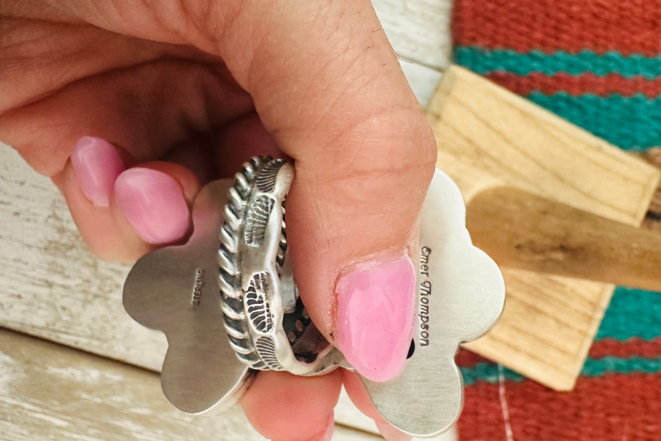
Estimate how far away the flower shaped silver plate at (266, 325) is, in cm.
11.8
